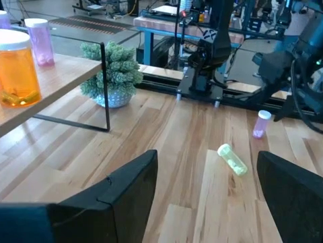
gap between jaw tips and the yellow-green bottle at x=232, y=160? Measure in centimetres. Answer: The yellow-green bottle at x=232, y=160 lies roughly 31.3cm from the fingertips.
